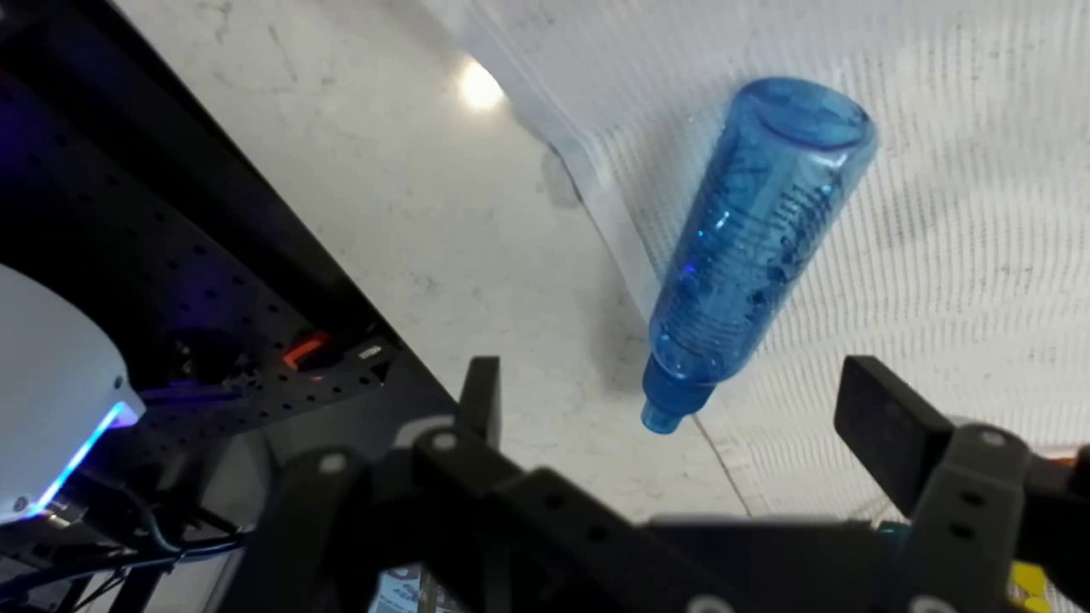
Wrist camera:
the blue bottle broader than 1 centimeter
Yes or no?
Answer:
yes
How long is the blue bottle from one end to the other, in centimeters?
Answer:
9.5 centimeters
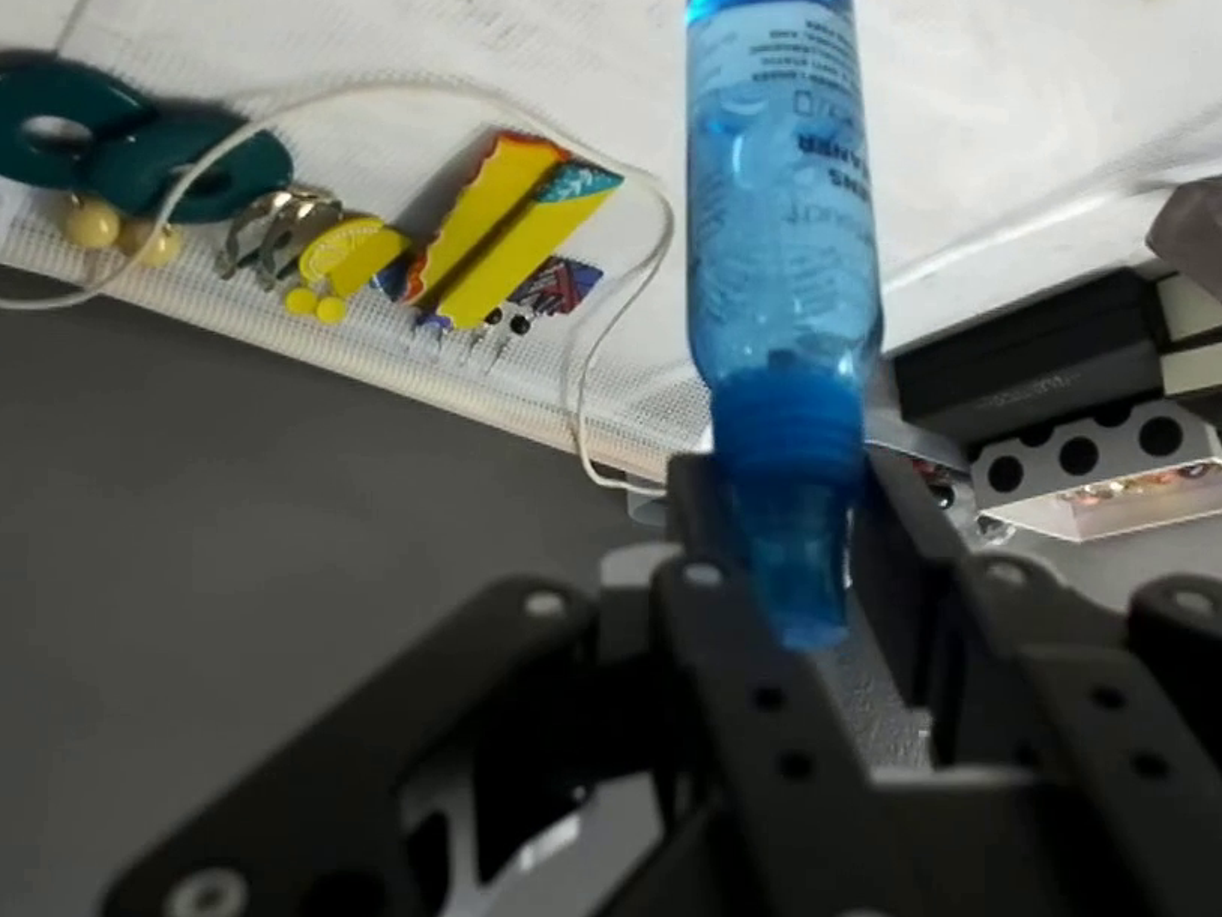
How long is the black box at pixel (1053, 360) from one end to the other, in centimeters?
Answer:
10.9 centimeters
